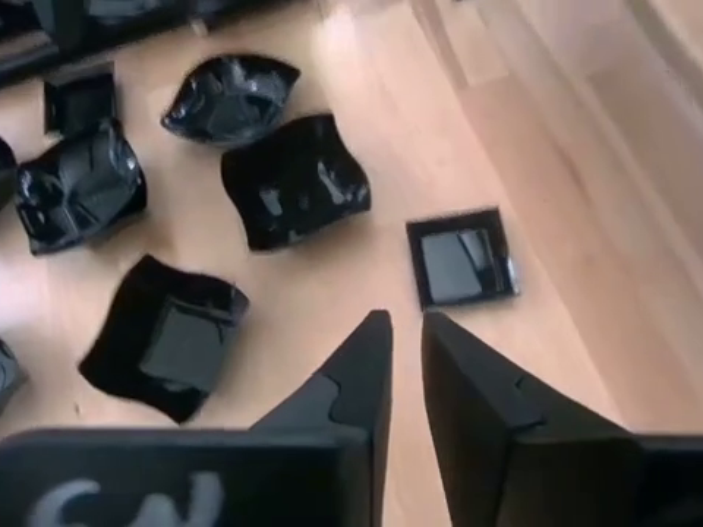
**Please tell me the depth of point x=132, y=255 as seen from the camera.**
36.4 cm

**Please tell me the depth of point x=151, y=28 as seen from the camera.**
42.5 cm

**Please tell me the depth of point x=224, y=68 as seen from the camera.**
38.0 cm

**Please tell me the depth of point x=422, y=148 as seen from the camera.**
36.1 cm

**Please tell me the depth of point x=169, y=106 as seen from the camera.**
37.8 cm

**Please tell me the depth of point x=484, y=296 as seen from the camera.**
30.8 cm

